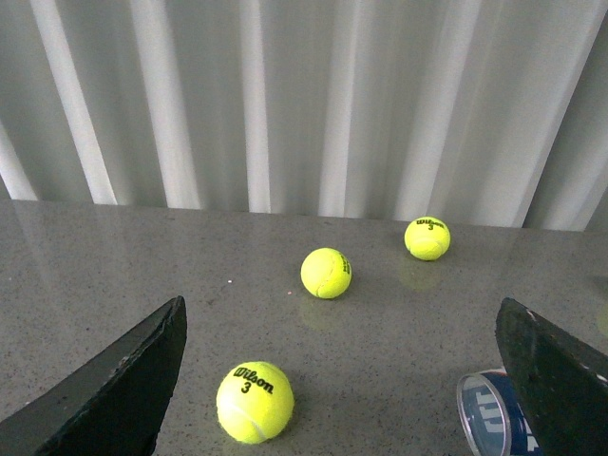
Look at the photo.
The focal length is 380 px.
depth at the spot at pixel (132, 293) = 19.7 inches
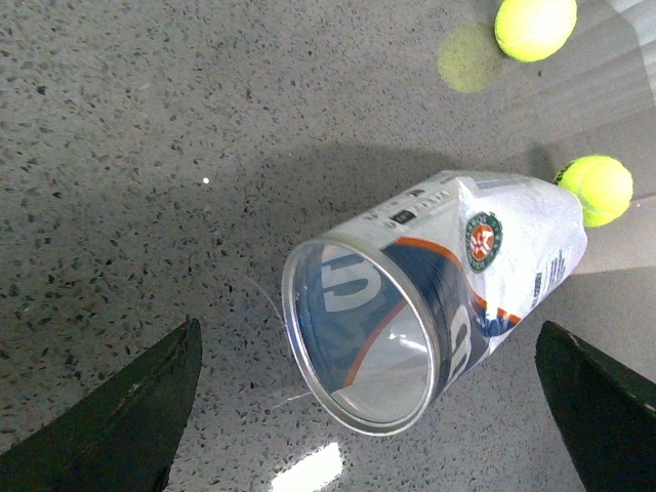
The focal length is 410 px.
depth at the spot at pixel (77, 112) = 5.5 inches
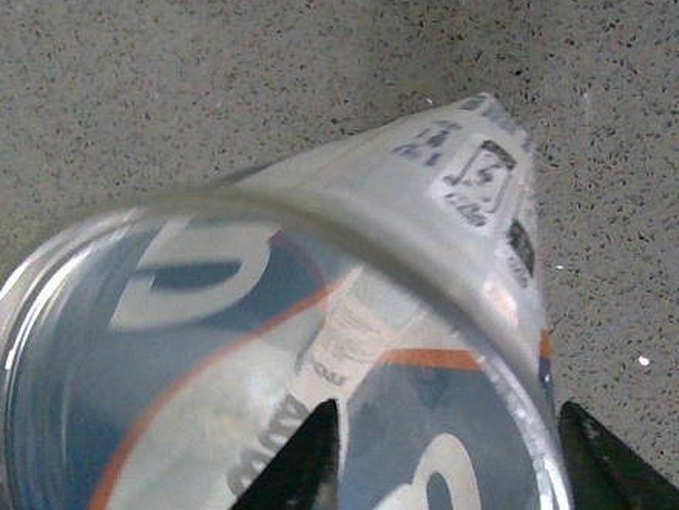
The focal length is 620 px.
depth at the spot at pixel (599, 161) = 9.5 inches
